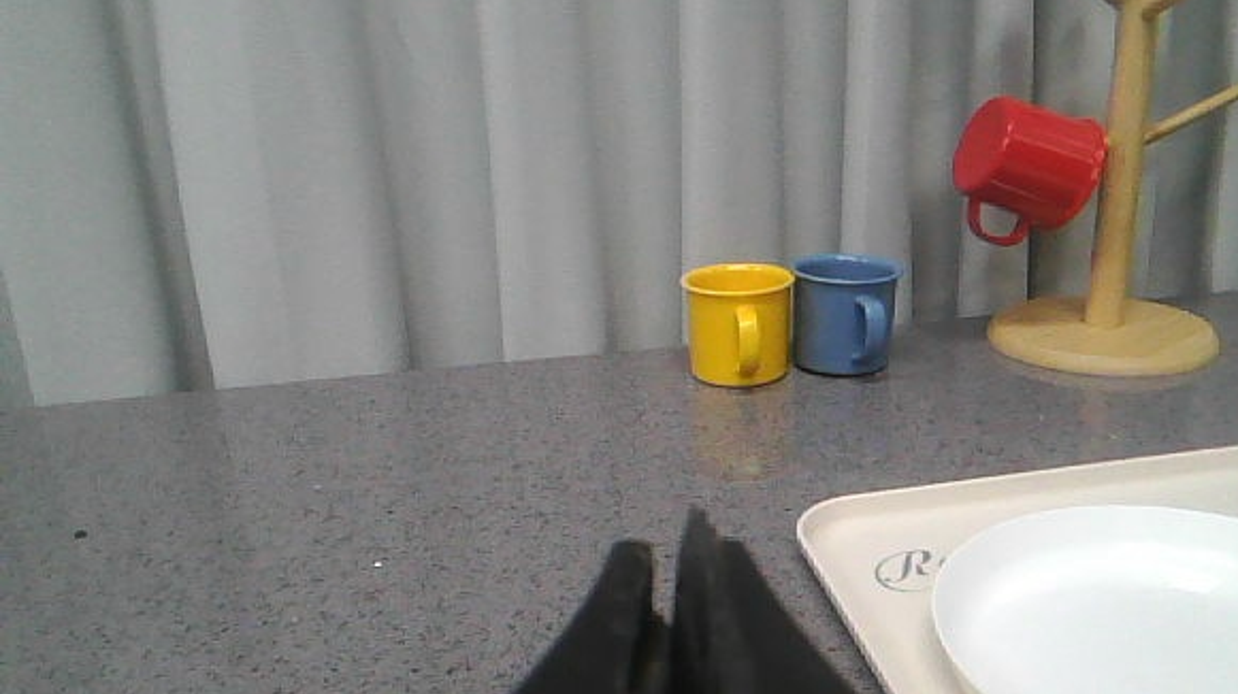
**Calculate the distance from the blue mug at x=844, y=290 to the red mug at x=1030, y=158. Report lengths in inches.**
Somewhere around 5.5 in.

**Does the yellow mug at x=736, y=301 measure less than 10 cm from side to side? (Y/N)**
Y

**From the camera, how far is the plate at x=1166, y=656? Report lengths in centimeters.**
Roughly 39.3 cm from the viewpoint.

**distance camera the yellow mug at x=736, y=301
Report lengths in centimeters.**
I'd say 66.4 cm.

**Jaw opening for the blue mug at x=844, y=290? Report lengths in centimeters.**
Roughly 6.5 cm.

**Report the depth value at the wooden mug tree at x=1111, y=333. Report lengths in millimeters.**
The depth is 731 mm.

